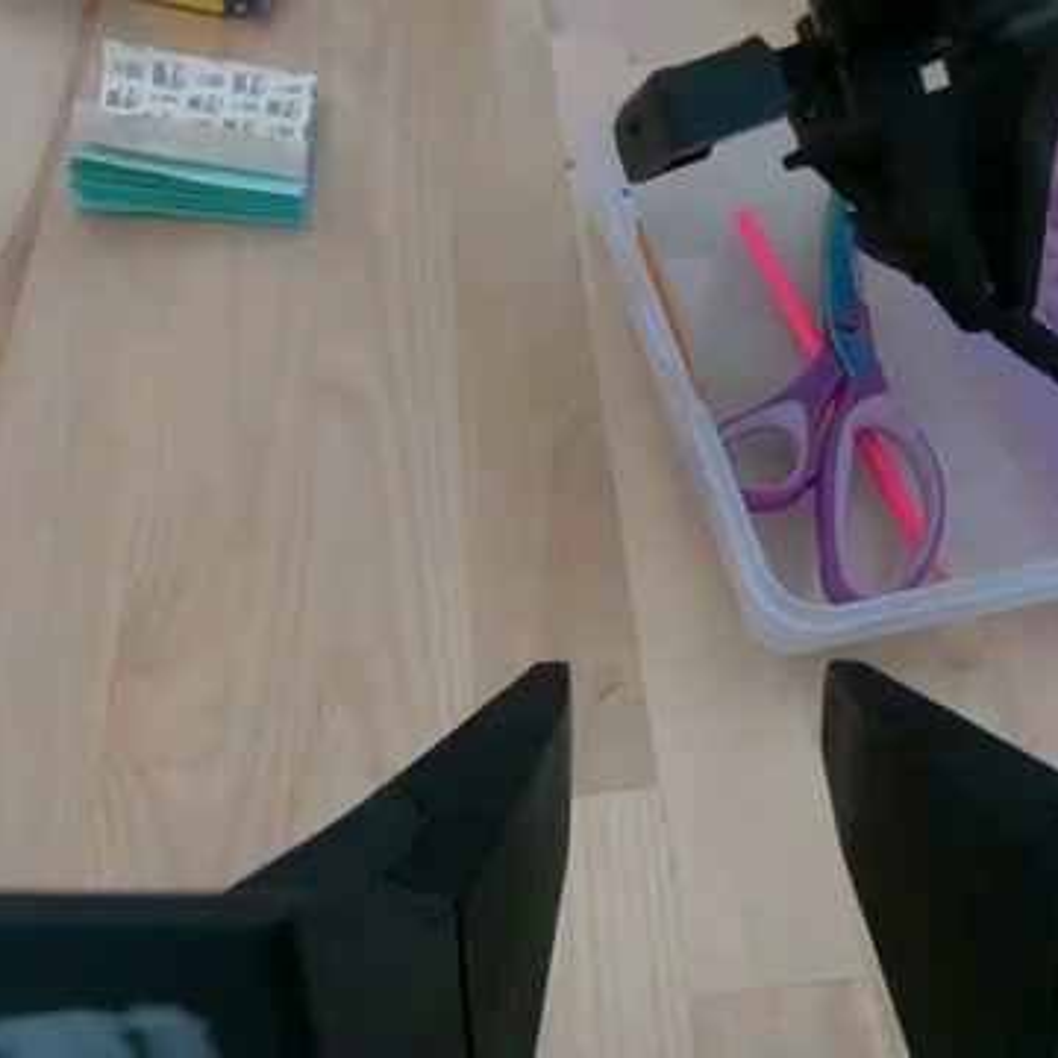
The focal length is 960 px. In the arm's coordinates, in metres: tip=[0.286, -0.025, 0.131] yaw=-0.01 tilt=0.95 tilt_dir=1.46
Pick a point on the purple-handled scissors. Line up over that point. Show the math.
Purple-handled scissors: at (839, 407)
Where the gripper would land: (566, 943)
Error right in the image ≈ 0.083 m
Error up in the image ≈ 0.161 m
Image right, in the arm's axes = (cos(yaw), sin(yaw)) = (cos(-0.01), sin(-0.01)) = (1.000, -0.010)
Image up, in the arm's axes = (-sin(yaw), cos(yaw)) = (0.010, 1.000)
Move = error right × image right + error up × image up = 0.083 × (1.000, -0.010) + 0.161 × (0.010, 1.000) = (0.085, 0.160) m
New position = tip + move = (0.286, -0.025) + (0.085, 0.160) = (0.371, 0.135) m
Distance to move = √(0.085² + 0.160²) = 0.181 m
Lined up to begin with (within 0.02 m)? 0.181 ≥ 0.02, so no
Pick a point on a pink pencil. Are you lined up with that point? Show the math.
Pink pencil: at (877, 456)
Where the gripper would land: (566, 943)
Error right in the image ≈ 0.097 m
Error up in the image ≈ 0.148 m
Image right, in the arm's axes = (cos(yaw), sin(yaw)) = (cos(-0.01), sin(-0.01)) = (1.000, -0.010)
Image up, in the arm's axes = (-sin(yaw), cos(yaw)) = (0.010, 1.000)
Move = error right × image right + error up × image up = 0.097 × (1.000, -0.010) + 0.148 × (0.010, 1.000) = (0.098, 0.147) m
New position = tip + move = (0.286, -0.025) + (0.098, 0.147) = (0.384, 0.122) m
Distance to move = √(0.098² + 0.147²) = 0.177 m
Lined up (within 0.02 m)? 0.177 ≥ 0.02, so no
